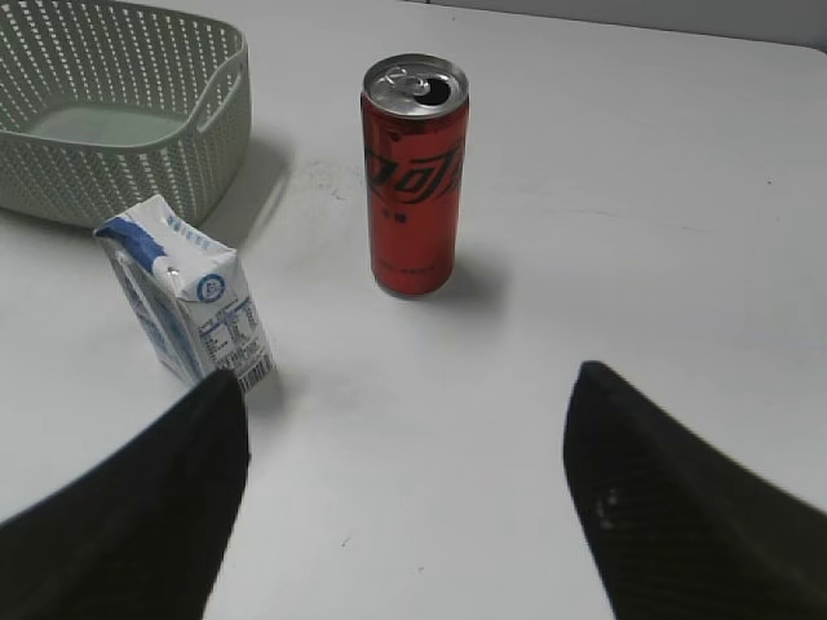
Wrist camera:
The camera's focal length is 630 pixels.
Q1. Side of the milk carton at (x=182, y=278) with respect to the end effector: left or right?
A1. Left.

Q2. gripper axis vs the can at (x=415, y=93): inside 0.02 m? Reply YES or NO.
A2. NO.

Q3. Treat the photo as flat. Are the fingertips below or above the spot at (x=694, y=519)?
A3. Above.

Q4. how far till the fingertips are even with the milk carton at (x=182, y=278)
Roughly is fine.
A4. 16 cm.

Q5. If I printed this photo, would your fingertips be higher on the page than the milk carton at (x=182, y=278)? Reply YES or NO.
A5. NO.

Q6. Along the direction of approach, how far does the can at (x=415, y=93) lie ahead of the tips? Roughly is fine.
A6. 23 cm.

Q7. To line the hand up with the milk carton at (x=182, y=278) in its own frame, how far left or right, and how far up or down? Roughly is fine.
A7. Left 10 cm; down 4 cm.

